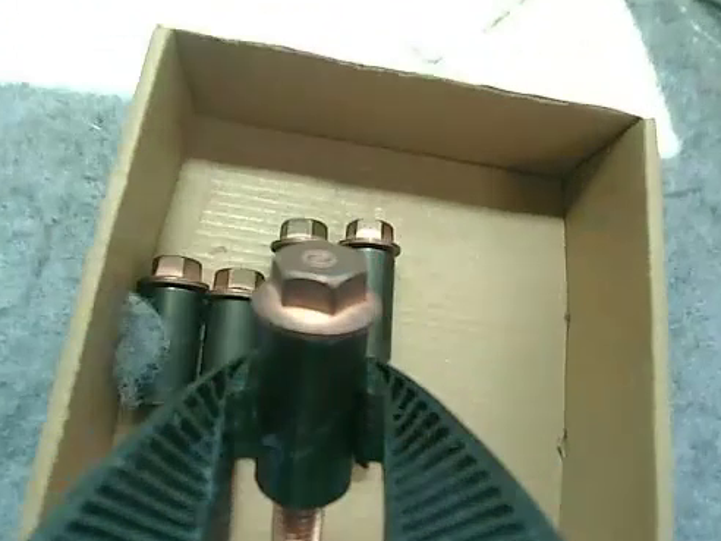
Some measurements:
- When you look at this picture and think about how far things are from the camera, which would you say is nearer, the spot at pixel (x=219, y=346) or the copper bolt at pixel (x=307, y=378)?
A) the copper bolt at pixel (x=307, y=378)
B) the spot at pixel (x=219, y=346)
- A
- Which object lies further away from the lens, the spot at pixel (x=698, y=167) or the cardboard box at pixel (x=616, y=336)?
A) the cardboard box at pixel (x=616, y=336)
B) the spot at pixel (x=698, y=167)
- B
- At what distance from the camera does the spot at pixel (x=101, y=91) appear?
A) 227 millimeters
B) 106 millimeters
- A
